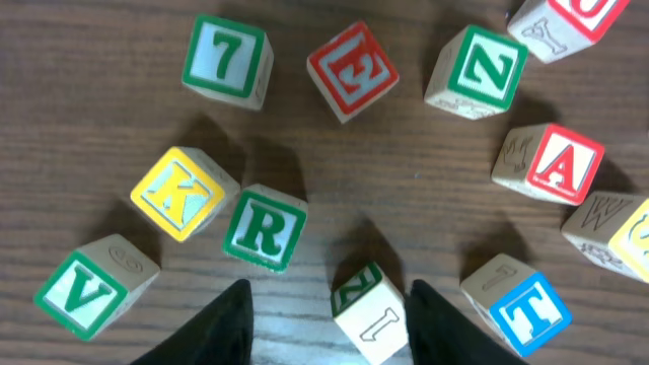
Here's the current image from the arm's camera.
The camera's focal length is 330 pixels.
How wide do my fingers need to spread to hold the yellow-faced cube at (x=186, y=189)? 0.032 m.
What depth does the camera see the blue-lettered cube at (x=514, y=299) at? 0.149 m.
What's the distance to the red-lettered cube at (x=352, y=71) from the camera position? 0.139 m.
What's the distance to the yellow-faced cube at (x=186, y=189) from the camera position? 0.139 m.
